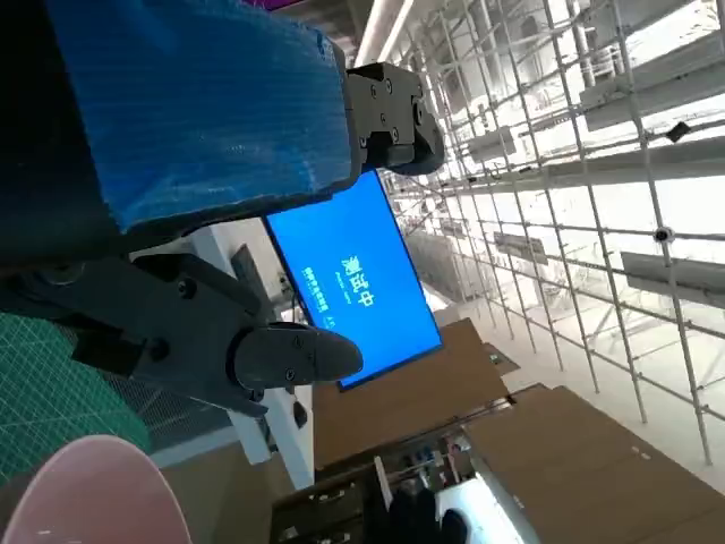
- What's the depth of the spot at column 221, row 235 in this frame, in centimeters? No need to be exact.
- Around 108 cm.
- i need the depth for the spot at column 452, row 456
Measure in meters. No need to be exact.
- Around 3.35 m.
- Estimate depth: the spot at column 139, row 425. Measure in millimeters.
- Around 524 mm.
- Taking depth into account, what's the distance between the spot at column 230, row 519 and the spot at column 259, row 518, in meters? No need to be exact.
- Around 0.46 m.
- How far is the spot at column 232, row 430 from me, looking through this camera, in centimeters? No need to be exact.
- Around 141 cm.
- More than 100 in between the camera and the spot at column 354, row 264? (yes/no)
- No.
